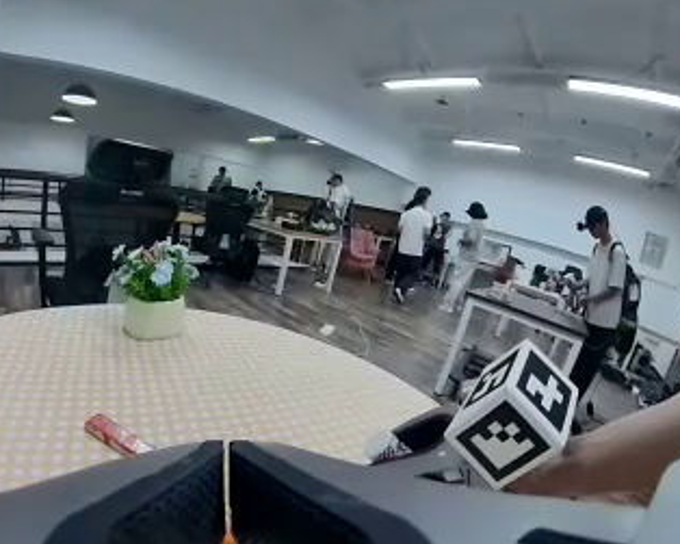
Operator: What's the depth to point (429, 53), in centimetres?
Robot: about 413.6 centimetres
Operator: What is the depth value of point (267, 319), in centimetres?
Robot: about 274.3 centimetres
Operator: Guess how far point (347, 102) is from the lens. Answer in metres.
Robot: about 4.771 metres
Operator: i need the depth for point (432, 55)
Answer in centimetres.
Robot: about 417.5 centimetres
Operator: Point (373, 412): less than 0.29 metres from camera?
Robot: no
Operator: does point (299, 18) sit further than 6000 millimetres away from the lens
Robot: no
